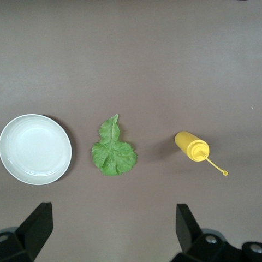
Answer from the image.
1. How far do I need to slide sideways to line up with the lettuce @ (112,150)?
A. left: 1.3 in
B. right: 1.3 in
A
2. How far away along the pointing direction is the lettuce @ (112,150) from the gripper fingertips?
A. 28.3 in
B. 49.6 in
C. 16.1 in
C
